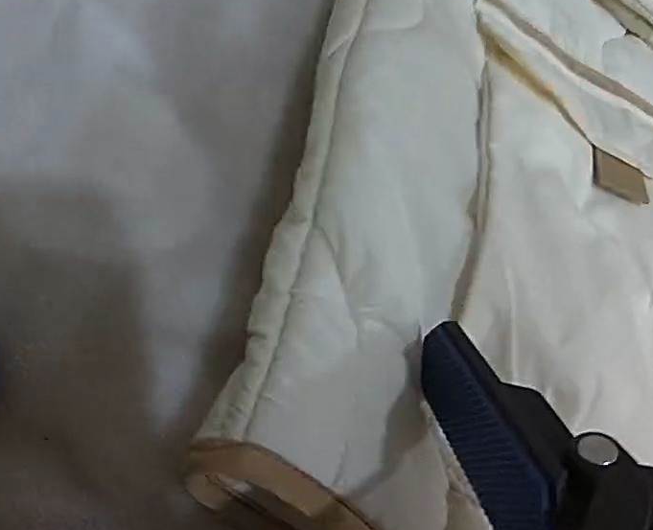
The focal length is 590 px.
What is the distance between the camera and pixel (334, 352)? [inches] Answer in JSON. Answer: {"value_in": 4.9}
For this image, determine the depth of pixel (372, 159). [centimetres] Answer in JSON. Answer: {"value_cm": 14.7}
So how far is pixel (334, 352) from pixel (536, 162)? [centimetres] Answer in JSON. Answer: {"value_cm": 10.5}
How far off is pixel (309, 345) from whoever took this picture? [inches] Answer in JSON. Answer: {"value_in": 4.8}
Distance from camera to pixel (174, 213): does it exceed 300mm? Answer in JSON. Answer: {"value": false}
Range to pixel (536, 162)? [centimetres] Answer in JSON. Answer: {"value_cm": 18.5}
